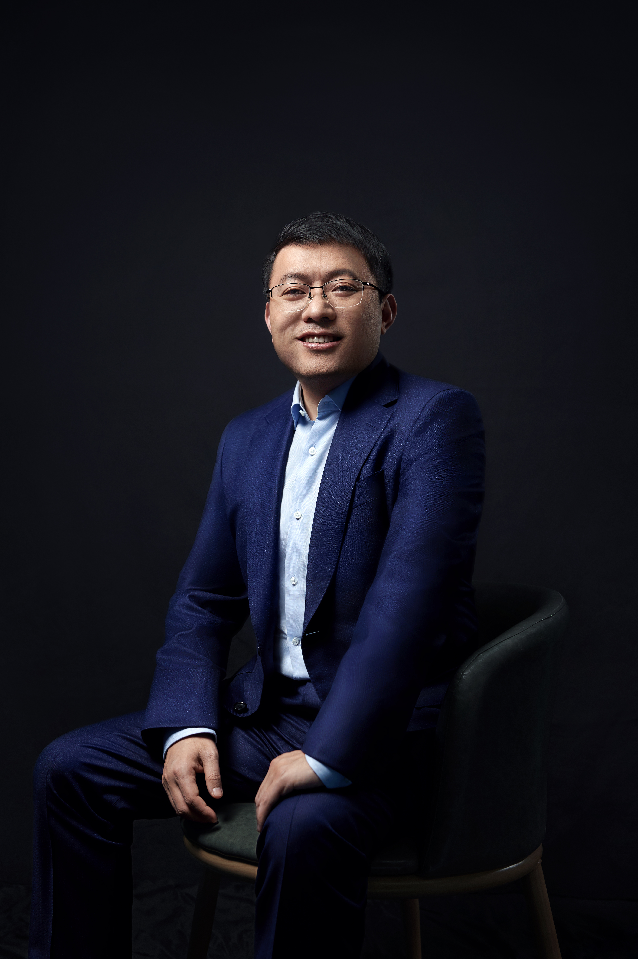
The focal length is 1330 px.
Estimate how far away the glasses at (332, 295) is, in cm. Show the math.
Edge pixels: (269, 297), (378, 288)
Real size ≈ 15.3 cm
Apparent size = √((378 - 269)² + (297 - 288)²) = 109 px
Distance from the camera = focal length × real size / apparent size = 1330 × 15.3 / 109 = 186.7 cm
